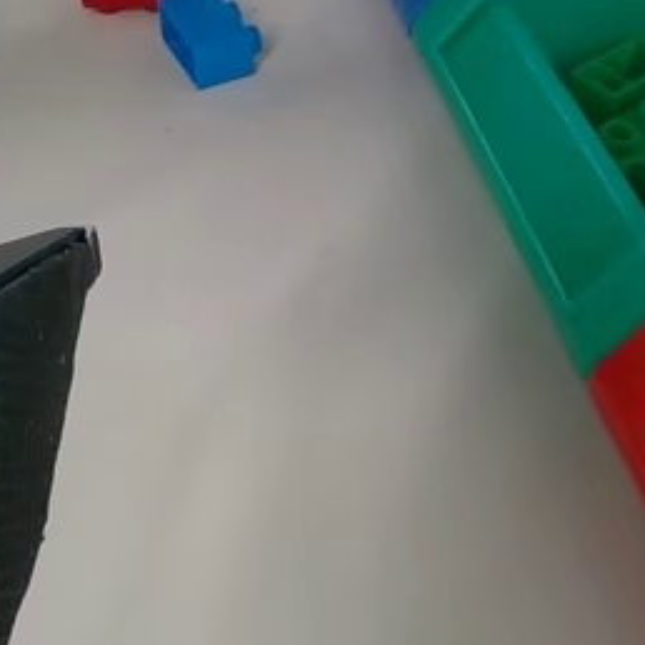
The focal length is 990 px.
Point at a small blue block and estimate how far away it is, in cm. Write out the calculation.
Position in the image: (208, 31)
Edge pixels: (171, 47), (248, 24)
Size in the image = sqrt((248 - 171)**2 + (47 - 24)**2) = 80 px
Physical size ~ 2.5 cm
Depth = focal length * physical size / size in the image = 990 * 2.5 / 80 = 30.9 cm
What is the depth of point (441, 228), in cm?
26.0
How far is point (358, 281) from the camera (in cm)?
24.6
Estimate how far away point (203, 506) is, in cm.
19.9
